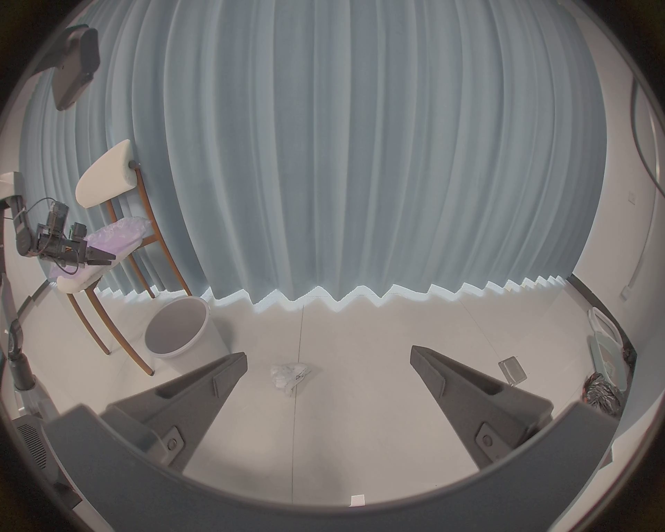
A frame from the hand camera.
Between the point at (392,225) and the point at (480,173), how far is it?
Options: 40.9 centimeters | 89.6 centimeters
40.9 centimeters
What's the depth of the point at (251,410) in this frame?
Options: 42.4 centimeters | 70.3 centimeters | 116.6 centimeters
42.4 centimeters
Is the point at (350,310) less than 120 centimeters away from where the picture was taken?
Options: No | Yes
Yes
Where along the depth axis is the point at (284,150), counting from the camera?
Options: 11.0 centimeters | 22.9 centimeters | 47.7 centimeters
47.7 centimeters
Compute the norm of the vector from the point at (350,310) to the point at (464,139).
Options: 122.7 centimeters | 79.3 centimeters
79.3 centimeters
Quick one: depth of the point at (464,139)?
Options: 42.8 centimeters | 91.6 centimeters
42.8 centimeters
